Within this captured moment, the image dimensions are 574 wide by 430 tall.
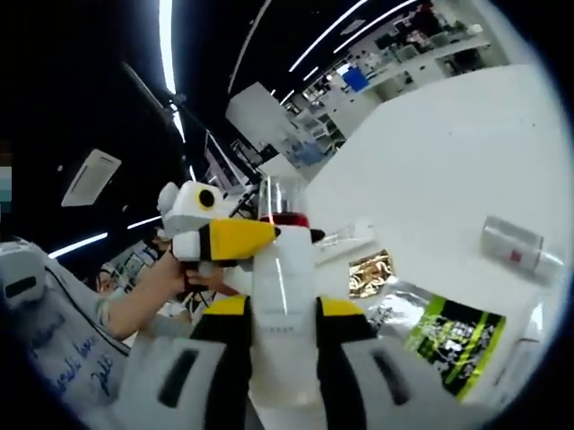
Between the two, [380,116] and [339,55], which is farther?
[339,55]

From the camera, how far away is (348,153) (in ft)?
1.984

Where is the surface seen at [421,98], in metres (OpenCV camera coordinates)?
(0.527, -0.444, 0.480)

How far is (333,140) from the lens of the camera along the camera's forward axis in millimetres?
3252

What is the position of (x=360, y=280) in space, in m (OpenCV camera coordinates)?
(0.099, 0.089, 0.225)

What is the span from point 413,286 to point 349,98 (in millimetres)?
2765

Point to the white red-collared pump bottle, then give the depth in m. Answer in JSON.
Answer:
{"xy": [283, 322], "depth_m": 0.086}

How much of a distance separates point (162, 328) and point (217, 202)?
28.8 cm

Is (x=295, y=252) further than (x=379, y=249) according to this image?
No

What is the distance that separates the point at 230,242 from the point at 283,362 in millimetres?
75

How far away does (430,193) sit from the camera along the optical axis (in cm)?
23.0

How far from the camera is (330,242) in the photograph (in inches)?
11.71

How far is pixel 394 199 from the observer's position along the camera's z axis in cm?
28.9

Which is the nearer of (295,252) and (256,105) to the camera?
(295,252)

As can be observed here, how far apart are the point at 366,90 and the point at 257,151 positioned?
10.621 ft

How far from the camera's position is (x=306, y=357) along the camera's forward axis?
7.7 centimetres

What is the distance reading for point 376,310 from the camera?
17.4 cm

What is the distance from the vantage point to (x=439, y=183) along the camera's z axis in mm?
225
